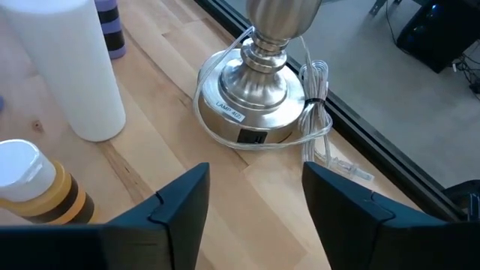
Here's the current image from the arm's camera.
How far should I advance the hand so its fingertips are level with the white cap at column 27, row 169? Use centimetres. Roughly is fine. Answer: 1 cm
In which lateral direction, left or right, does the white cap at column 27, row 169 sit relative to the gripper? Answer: Left
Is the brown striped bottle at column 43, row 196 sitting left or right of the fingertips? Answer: Left
